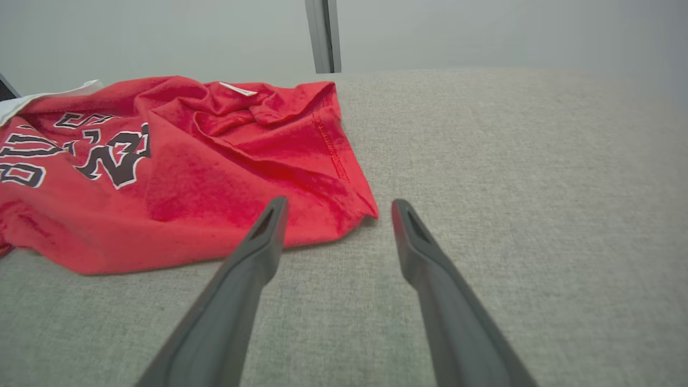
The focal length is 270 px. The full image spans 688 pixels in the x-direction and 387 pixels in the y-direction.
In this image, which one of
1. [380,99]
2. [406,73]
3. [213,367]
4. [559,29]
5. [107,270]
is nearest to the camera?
[213,367]

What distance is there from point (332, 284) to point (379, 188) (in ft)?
0.228

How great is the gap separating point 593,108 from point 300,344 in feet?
1.016

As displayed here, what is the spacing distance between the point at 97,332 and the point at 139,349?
2.9 centimetres

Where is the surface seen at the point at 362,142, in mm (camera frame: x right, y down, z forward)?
(16, -39, 210)

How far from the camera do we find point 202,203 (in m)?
0.159

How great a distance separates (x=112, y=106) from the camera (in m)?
0.253

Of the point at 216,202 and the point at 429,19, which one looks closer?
the point at 216,202

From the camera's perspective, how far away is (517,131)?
0.209m

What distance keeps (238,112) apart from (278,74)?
0.457 meters

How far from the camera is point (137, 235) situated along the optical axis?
13.6 cm

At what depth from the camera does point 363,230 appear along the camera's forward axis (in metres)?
0.150

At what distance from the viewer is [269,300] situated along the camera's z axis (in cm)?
12.9

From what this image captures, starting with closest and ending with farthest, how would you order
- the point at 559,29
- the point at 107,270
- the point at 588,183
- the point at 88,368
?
1. the point at 88,368
2. the point at 107,270
3. the point at 588,183
4. the point at 559,29

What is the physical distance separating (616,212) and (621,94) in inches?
7.55

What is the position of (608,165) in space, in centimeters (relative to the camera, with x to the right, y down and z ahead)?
(18.8, -1.7, 17.5)

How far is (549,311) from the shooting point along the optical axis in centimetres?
11.6

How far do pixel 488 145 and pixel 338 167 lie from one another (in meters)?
0.116

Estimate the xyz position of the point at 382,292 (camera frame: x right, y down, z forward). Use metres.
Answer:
(0.020, 0.050, 0.127)

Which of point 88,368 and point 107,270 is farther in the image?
point 107,270

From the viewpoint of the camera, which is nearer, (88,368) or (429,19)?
(88,368)

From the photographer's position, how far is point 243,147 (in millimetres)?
199

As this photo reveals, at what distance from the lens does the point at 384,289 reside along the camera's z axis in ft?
0.420
